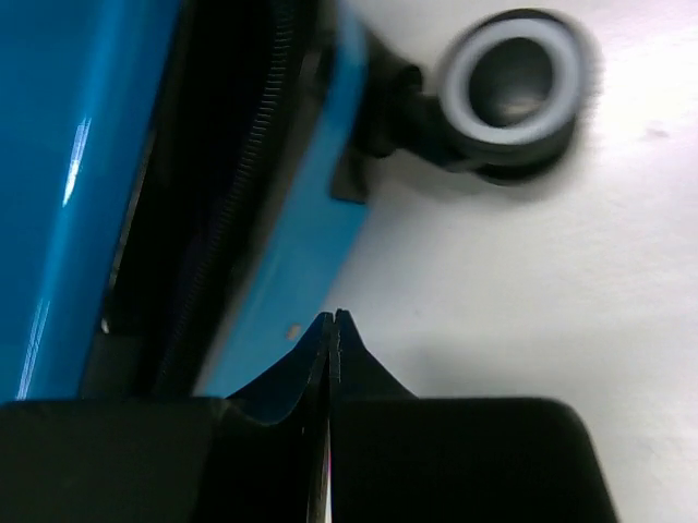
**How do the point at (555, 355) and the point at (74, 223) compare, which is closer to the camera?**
The point at (74, 223) is closer.

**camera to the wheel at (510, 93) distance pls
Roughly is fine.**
Around 18 cm.

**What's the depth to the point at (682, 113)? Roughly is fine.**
Maybe 17 cm.

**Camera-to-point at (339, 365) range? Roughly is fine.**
Estimated at 9 cm.

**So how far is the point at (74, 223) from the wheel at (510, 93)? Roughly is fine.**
About 16 cm apart.

